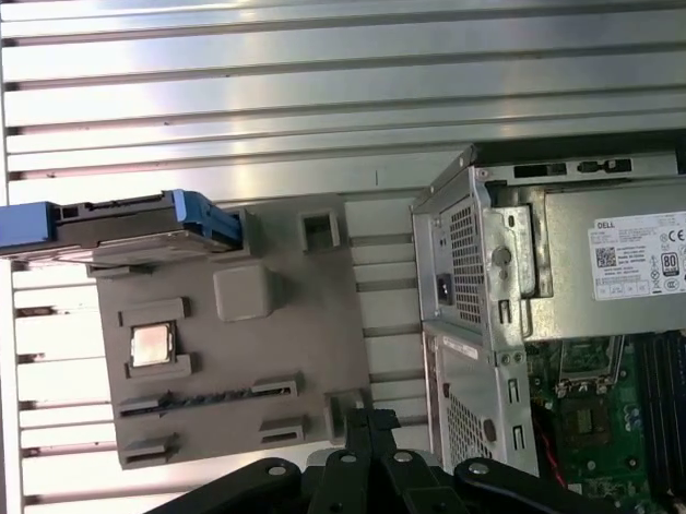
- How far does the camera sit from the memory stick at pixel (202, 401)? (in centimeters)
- 35.2 cm.
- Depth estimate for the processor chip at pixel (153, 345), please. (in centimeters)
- 35.3 cm.
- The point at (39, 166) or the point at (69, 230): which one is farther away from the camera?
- The point at (39, 166).
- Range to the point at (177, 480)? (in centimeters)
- 36.4 cm.
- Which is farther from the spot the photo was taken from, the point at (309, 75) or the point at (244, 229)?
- The point at (309, 75).
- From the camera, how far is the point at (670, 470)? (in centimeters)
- 35.3 cm.
